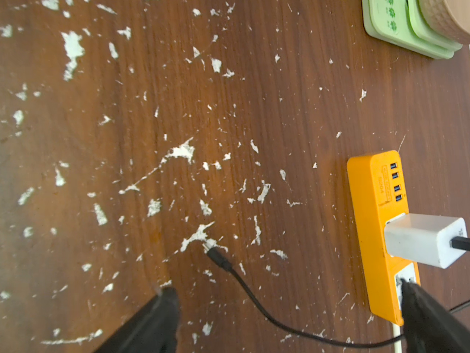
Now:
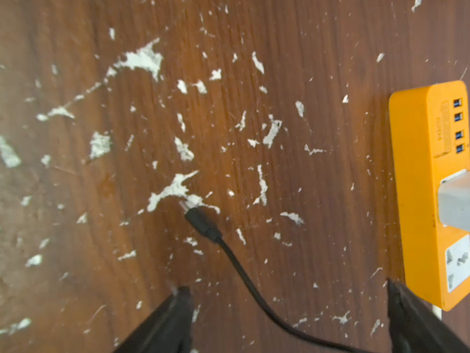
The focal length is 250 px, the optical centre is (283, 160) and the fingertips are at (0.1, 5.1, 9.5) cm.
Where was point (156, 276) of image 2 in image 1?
[184, 299]
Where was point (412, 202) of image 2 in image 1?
[367, 238]
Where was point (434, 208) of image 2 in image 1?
[382, 243]
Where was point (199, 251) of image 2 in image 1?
[213, 280]
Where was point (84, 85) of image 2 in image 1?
[147, 170]
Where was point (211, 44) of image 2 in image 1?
[224, 137]
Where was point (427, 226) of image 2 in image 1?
[379, 257]
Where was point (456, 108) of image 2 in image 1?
[393, 169]
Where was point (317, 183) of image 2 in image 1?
[296, 227]
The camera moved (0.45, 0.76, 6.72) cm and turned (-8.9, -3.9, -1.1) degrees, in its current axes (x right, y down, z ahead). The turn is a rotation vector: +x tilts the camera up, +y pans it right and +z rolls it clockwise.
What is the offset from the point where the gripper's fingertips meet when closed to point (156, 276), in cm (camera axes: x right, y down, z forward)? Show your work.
Match in image 1: (184, 299)
Lens distortion: small
Corrected for the turn = (184, 299) rotated by (8.9, 3.9, 1.1) degrees = (207, 248)
Parallax in x = 207 - 156 = 51 px
Pixels from centre = 207 - 283 = -76 px
Depth = (focal length * move right - pixels from centre * move ahead) / parallax = (250 * 0.45 - (-76) * 6.72) / 51 = (112.5 - (-510.72)) / 51 = 623.22 / 51 = 12.2 cm
Right of the camera ~ -6.2 cm
Down from the camera ~ 5.3 cm
Offset = (right, down, depth) - fingertips = (-6.2, 5.3, 12.2) - (0.1, 5.1, 9.5) = (-6.3, 0.2, 2.7) cm
Between the fingers? no
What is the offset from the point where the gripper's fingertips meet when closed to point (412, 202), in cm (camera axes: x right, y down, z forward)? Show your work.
Match in image 1: (367, 238)
Lens distortion: small
Corrected for the turn = (367, 238) rotated by (8.9, 3.9, 1.1) degrees = (382, 200)
Parallax in x = 382 - 412 = -30 px
Pixels from centre = 382 - 283 = 99 px
Depth = (focal length * move right - pixels from centre * move ahead) / parallax = (250 * 0.45 - 99 * 6.72) / (-30) = (112.5 - 665.28) / (-30) = -552.78 / (-30) = 18.4 cm
Right of the camera ~ 9.4 cm
Down from the camera ~ 2.8 cm
Offset = (right, down, depth) - fingertips = (9.4, 2.8, 18.4) - (0.1, 5.1, 9.5) = (9.3, -2.3, 8.9) cm
Between the fingers? no
